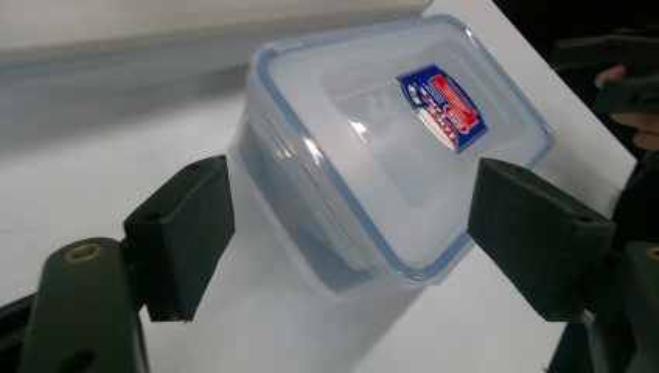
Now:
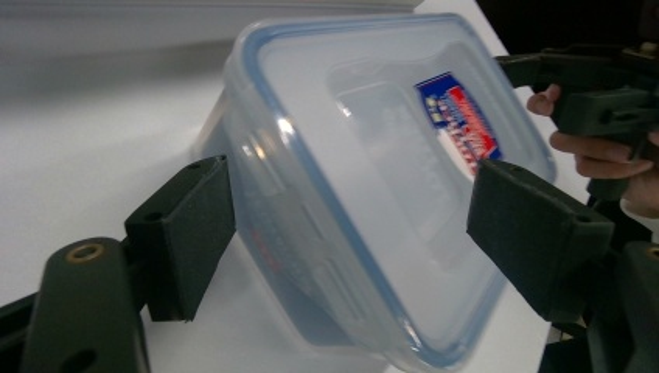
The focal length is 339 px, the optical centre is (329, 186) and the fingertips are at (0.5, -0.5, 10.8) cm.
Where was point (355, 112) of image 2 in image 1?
[346, 104]
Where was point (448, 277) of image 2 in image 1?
[428, 218]
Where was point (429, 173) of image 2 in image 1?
[407, 142]
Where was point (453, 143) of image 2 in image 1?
[432, 119]
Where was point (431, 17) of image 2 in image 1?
[422, 21]
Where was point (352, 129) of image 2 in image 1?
[343, 117]
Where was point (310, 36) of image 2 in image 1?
[306, 50]
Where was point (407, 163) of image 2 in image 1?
[389, 135]
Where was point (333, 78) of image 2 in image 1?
[328, 80]
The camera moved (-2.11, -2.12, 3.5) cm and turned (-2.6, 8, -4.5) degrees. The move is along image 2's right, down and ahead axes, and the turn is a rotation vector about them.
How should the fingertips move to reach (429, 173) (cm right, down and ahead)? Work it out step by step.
In image 1: (407, 142)
Lens distortion: small
Corrected for the turn = (407, 142) rotated by (2.6, -8, 4.5) degrees = (363, 132)
Parallax in x = 363 - 429 = -66 px
Pixels from centre = 363 - 329 = 34 px
Depth = (focal length × move right - pixels from centre × move ahead) / parallax = (339 × (-2.11) - 34 × 3.5) / (-66) = (-715.29 - 119) / (-66) = -834.29 / (-66) = 12.6 cm
Right of the camera = (x - centre x) × depth / focal length = (429 - 329) × 12.6 / 339 = 3.7 cm
Down from the camera = (y - centre y) × depth / focal length = (173 - 186) × 12.6 / 339 = -0.5 cm
From the fingertips = (right, down, depth) - fingertips = (3.7, -0.5, 12.6) - (0.5, -0.5, 10.8) = (3.2, 0.0, 1.8) cm
Would the fingertips close on that exact spot? no
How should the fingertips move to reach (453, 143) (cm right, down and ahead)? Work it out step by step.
In image 1: (432, 119)
Lens distortion: small
Corrected for the turn = (432, 119) rotated by (2.6, -8, 4.5) degrees = (388, 112)
Parallax in x = 388 - 453 = -65 px
Pixels from centre = 388 - 329 = 59 px
Depth = (focal length × move right - pixels from centre × move ahead) / parallax = (339 × (-2.11) - 59 × 3.5) / (-65) = (-715.29 - 206.5) / (-65) = -921.79 / (-65) = 14.2 cm
Right of the camera = (x - centre x) × depth / focal length = (453 - 329) × 14.2 / 339 = 5.2 cm
Down from the camera = (y - centre y) × depth / focal length = (143 - 186) × 14.2 / 339 = -1.8 cm
From the fingertips = (right, down, depth) - fingertips = (5.2, -1.8, 14.2) - (0.5, -0.5, 10.8) = (4.7, -1.3, 3.4) cm
Would the fingertips close on that exact spot? no
